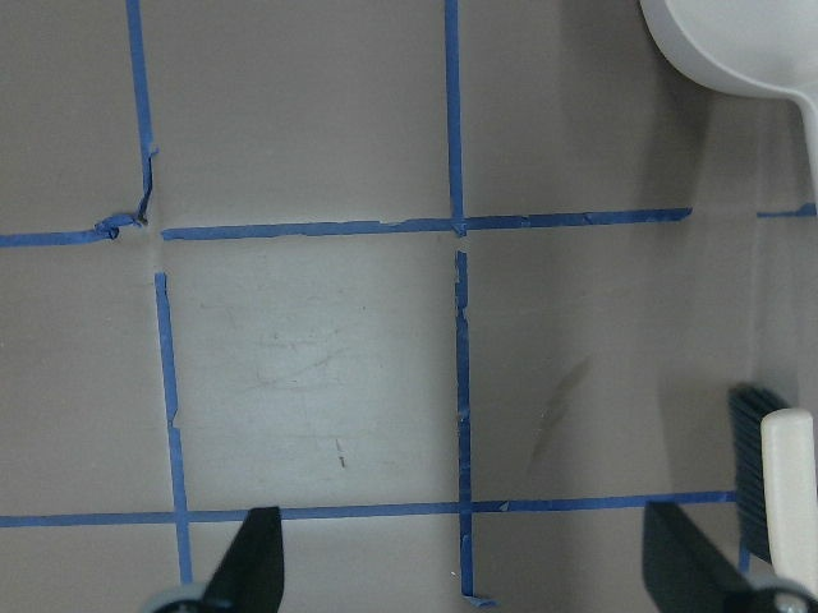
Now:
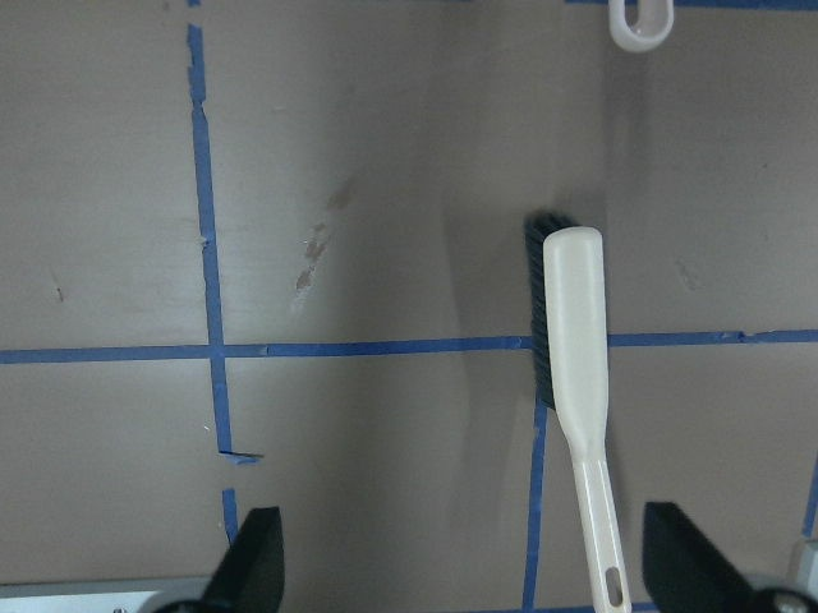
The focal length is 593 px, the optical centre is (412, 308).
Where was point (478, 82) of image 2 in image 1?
[687, 283]
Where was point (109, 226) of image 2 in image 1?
[385, 407]
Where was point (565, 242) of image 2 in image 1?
[781, 422]
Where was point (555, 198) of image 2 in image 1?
[753, 373]
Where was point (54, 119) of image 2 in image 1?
[350, 326]
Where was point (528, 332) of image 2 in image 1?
[732, 488]
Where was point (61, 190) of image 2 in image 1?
[351, 380]
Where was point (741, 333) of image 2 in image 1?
out of view
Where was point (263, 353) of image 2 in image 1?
[504, 508]
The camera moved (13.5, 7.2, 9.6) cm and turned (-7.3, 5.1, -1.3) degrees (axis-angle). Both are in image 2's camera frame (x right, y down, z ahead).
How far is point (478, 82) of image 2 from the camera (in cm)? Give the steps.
Match in image 1: (687, 283)
Lens distortion: small
Without the rotation = (687, 283) rotated by (7.3, -5.1, 1.3) degrees = (630, 214)
Disparity in x = 630 - 478 = 152 px
Pixels from centre = 630 - 412 = 218 px
Depth = (focal length × move right - pixels from centre × move ahead) / disparity = (593 × 13.5 - 218 × 9.6) / 152 = (8005.5 - 2092.8) / 152 = 5912.7 / 152 = 38.9 cm
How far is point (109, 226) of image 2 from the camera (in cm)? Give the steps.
Match in image 1: (385, 407)
Lens distortion: small
Without the rotation = (385, 407) rotated by (7.3, -5.1, 1.3) degrees = (331, 330)
Disparity in x = 331 - 109 = 222 px
Pixels from centre = 331 - 412 = -81 px
Depth = (focal length × move right - pixels from centre × move ahead) / disparity = (593 × 13.5 - (-81) × 9.6) / 222 = (8005.5 - (-777.6)) / 222 = 8783.1 / 222 = 39.6 cm
